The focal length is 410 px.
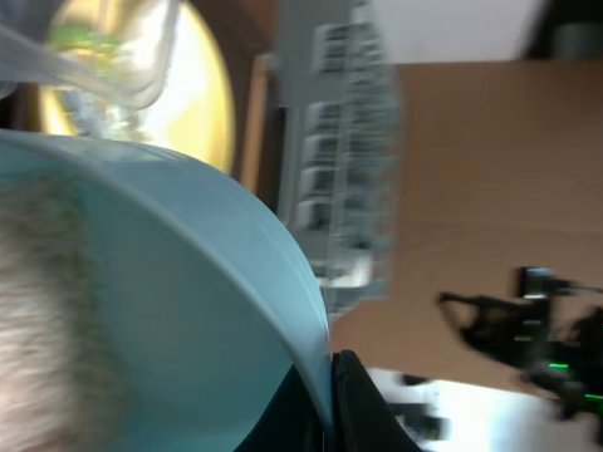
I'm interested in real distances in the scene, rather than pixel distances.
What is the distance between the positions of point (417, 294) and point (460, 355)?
0.18 meters

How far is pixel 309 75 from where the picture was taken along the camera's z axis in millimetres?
490

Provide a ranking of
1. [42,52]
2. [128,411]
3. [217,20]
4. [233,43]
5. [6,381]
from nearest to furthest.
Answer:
[6,381] < [128,411] < [42,52] < [217,20] < [233,43]

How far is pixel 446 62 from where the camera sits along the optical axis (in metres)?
1.02

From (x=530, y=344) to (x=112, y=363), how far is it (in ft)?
1.46

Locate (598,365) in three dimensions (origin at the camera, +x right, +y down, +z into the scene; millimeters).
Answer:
(352, 166, 461)

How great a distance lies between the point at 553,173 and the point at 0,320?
1076mm

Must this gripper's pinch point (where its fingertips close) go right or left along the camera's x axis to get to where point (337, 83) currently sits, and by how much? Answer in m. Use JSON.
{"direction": "right", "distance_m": 0.039}

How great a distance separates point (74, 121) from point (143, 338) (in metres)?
0.15

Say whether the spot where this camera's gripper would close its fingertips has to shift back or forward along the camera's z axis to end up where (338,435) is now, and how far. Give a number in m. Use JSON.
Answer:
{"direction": "back", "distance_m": 0.035}

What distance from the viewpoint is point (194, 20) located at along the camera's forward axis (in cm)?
32.2

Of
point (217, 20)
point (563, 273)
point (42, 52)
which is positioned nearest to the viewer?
point (42, 52)

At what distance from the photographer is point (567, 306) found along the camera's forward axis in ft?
1.60

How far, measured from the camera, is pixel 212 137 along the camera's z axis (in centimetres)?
37.8

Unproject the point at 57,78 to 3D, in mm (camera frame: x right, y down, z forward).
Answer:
(-129, -78, 221)

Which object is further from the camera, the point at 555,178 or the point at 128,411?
the point at 555,178

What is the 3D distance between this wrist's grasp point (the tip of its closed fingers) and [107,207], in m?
0.07

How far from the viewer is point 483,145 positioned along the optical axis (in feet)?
3.23

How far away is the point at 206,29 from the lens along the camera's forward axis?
1.210 ft

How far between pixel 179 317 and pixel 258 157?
1.172ft

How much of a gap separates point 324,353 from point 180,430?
3.47 inches

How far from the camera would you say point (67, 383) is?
0.13 meters

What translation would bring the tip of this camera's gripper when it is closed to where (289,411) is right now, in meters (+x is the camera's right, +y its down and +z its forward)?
(-0.006, -0.004, -0.029)

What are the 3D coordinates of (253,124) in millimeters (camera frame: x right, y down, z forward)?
(-53, -113, 460)

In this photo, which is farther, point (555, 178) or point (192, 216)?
point (555, 178)

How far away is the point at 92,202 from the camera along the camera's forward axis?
0.390ft

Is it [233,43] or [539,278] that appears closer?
[233,43]
